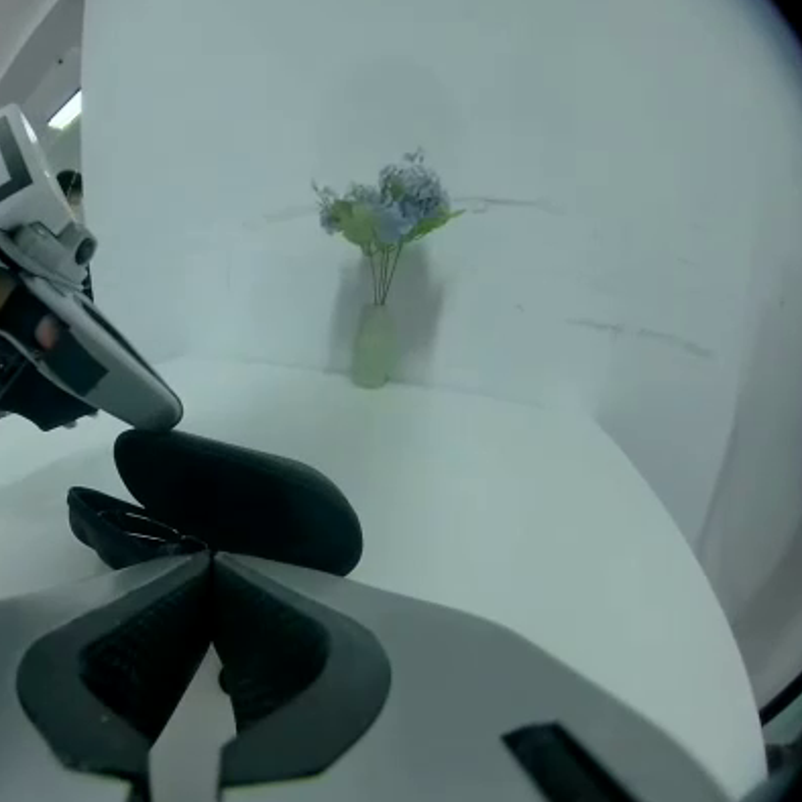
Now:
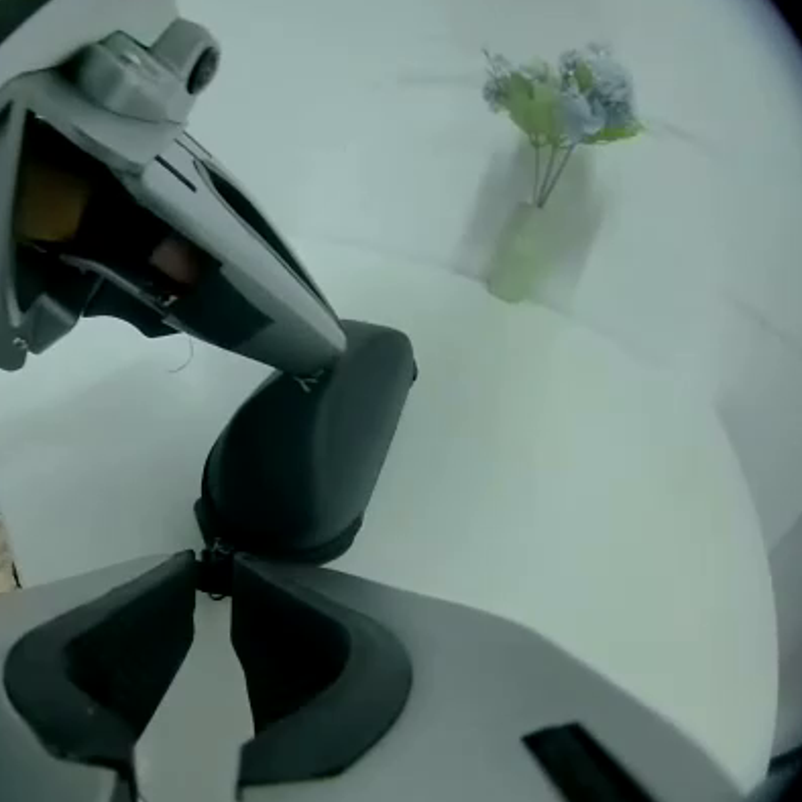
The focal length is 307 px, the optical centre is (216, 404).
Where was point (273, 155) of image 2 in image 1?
[173, 288]
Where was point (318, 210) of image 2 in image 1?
[211, 332]
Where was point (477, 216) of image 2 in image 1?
[336, 321]
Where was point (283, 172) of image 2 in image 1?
[182, 301]
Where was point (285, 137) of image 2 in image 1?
[182, 272]
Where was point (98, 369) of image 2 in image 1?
[3, 478]
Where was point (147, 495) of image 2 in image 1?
[27, 574]
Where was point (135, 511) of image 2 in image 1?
[16, 587]
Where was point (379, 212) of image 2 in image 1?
[259, 330]
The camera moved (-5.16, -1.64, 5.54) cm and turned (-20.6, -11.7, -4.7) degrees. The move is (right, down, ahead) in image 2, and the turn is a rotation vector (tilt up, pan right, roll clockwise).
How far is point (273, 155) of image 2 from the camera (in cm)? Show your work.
Same point in image 1: (173, 288)
Lens distortion: too large to triangulate
Estimated depth ≈ 51.8 cm
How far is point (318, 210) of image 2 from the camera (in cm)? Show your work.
Same point in image 1: (211, 332)
Lens distortion: too large to triangulate
Estimated depth ≈ 51.6 cm
